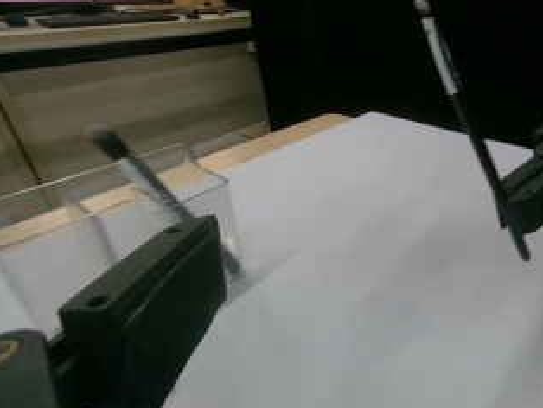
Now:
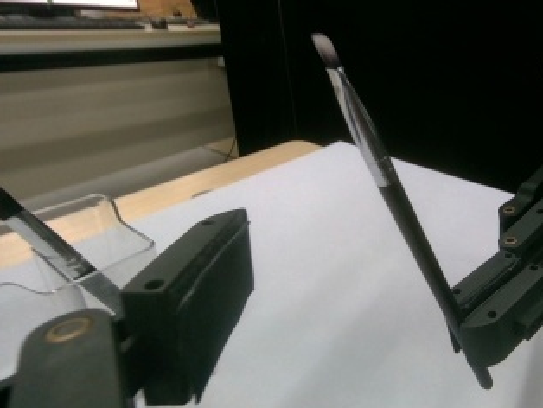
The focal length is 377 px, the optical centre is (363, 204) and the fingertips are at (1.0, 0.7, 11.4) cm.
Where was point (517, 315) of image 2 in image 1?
out of view
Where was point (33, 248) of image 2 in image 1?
[135, 186]
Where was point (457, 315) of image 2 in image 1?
[503, 196]
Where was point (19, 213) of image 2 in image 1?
[128, 154]
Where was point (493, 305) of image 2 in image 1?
[529, 187]
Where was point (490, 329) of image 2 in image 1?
[527, 204]
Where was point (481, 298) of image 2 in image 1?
[520, 185]
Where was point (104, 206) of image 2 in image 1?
[185, 153]
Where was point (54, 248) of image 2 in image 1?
[151, 184]
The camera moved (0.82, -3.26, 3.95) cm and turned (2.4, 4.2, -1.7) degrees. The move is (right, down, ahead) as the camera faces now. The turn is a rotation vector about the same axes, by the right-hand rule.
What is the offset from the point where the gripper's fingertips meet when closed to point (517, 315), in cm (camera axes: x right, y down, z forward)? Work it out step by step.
In image 1: out of view, so can't triangulate
Depth by eye ≈ 13.3 cm
Right of the camera = (x - centre x) × depth / focal length = (517 - 363) × 13.3 / 377 = 5.4 cm
Down from the camera = (y - centre y) × depth / focal length = (315 - 204) × 13.3 / 377 = 3.9 cm
Offset = (right, down, depth) - fingertips = (5.4, 3.9, 13.3) - (1.0, 0.7, 11.4) = (4.4, 3.2, 1.9) cm
Would the fingertips close on that exact spot? no
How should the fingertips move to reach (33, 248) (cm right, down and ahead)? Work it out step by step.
In image 1: (135, 186)
Lens distortion: small
Without the rotation = (135, 186) rotated by (-2.4, -4.2, 1.7) degrees = (96, 194)
Parallax in x = 96 - 33 = 63 px
Pixels from centre = 96 - 363 = -267 px
Depth = (focal length × move right - pixels from centre × move ahead) / parallax = (377 × 0.82 - (-267) × 3.95) / 63 = (309.14 - (-1054.65)) / 63 = 1363.79 / 63 = 21.6 cm
Right of the camera ≈ -19.2 cm
Down from the camera ≈ 2.6 cm
Offset = (right, down, depth) - fingertips = (-19.2, 2.6, 21.6) - (1.0, 0.7, 11.4) = (-20.2, 1.9, 10.2) cm
Would the fingertips close on that exact spot? no
